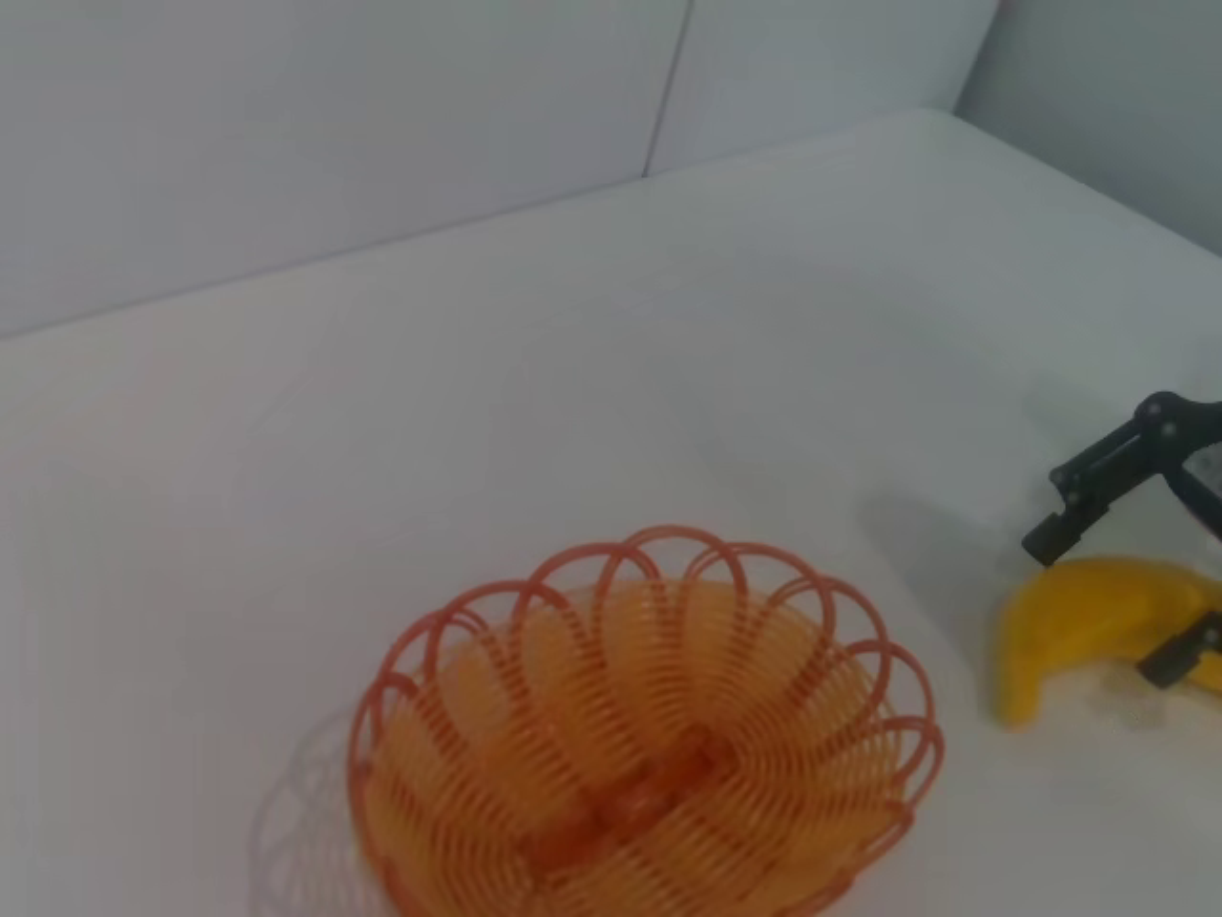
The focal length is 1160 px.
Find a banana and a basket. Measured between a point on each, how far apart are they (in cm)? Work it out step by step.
Banana: pixel (1093, 610), depth ≈ 43.2 cm
Basket: pixel (642, 740), depth ≈ 36.5 cm
Gap across the image ≈ 17.1 cm
Depth gap = 43.2 - 36.5 = 6.7 cm
Total distance = √(gap across the image² + depth gap²) = √(17.1² + 6.7²) = 18.4 cm
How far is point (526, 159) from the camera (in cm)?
60.0
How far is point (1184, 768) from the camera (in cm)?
41.3
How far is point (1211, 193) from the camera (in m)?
0.837
